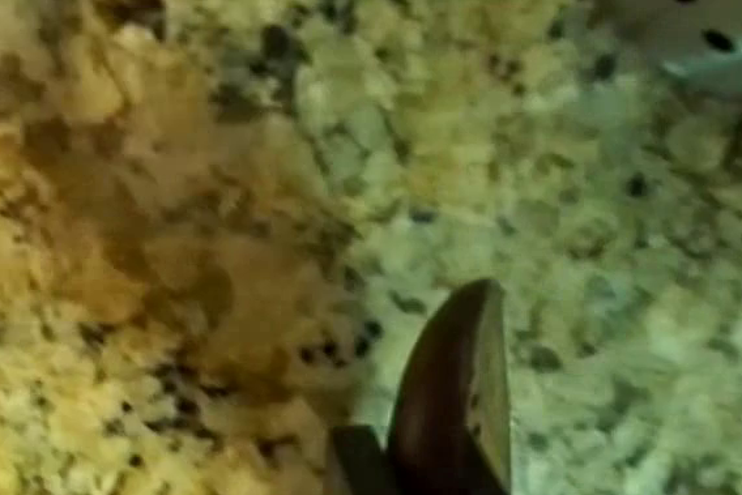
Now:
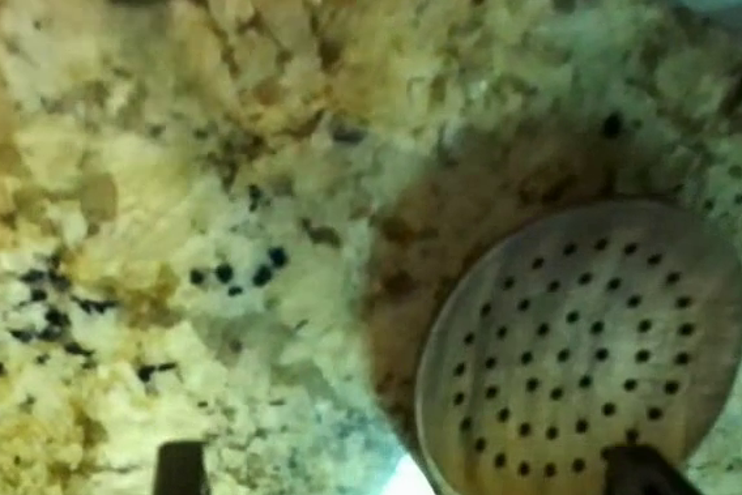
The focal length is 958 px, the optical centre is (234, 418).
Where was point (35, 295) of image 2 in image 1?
[166, 388]
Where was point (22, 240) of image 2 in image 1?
[152, 339]
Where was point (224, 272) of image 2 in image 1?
[329, 347]
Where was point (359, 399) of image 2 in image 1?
hidden
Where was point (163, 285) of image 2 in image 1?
[278, 365]
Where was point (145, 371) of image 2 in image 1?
[267, 447]
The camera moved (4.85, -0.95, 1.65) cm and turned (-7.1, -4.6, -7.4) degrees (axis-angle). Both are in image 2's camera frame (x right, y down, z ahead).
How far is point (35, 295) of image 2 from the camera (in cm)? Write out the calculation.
Match in image 1: (166, 388)
Lens distortion: small
Corrected for the turn = (166, 388) rotated by (7.1, 4.6, 7.4) degrees = (255, 265)
Disparity in x = 255 - 35 = 220 px
Pixels from centre = 255 - 234 = 21 px
Depth = (focal length * move right - pixels from centre * move ahead) / disparity = (958 * 4.85 - 21 * 1.65) / 220 = (4646.3 - 34.65) / 220 = 4611.65 / 220 = 21.0 cm
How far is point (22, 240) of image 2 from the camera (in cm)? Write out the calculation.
Match in image 1: (152, 339)
Lens distortion: small
Corrected for the turn = (152, 339) rotated by (7.1, 4.6, 7.4) degrees = (247, 213)
Disparity in x = 247 - 22 = 225 px
Pixels from centre = 247 - 234 = 13 px
Depth = (focal length * move right - pixels from centre * move ahead) / disparity = (958 * 4.85 - 13 * 1.65) / 225 = (4646.3 - 21.45) / 225 = 4624.85 / 225 = 20.6 cm
